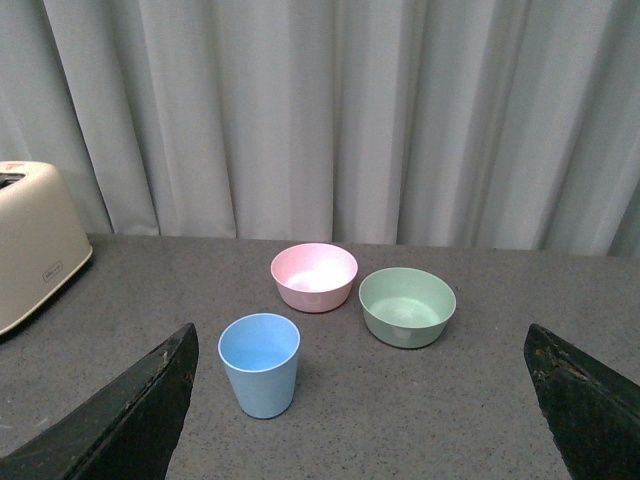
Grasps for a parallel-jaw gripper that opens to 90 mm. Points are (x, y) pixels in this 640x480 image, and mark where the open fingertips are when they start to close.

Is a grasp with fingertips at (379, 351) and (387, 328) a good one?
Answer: Yes

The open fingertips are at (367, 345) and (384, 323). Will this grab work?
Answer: Yes

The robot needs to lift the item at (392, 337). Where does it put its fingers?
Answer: [[425, 321], [432, 357]]

